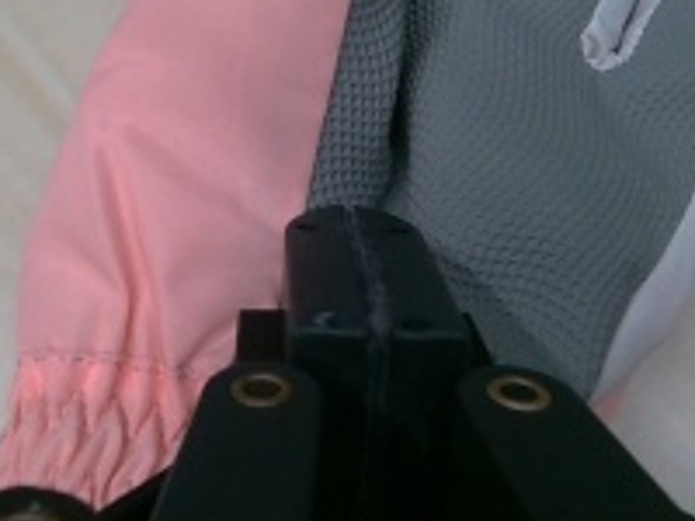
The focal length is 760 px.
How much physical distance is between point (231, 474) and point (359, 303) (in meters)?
0.026

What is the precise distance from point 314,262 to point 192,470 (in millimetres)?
34

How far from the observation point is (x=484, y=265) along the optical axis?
0.347ft

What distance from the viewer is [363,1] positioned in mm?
118

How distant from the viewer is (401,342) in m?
0.075

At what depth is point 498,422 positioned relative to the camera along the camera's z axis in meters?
0.069

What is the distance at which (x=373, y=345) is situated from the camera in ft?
0.248

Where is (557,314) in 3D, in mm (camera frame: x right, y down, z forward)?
(27, 7, 103)

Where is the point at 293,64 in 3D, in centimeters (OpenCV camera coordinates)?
(-0.8, -3.0, 11.4)

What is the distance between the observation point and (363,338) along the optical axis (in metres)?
0.076

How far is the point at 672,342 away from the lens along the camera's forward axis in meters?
0.140

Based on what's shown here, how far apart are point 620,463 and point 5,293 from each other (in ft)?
0.387

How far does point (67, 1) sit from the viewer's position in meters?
0.163

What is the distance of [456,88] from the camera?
120 millimetres

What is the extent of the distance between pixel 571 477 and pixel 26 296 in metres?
0.103

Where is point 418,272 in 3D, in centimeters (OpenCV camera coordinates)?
(0.8, 0.1, 8.7)

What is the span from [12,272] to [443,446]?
102mm
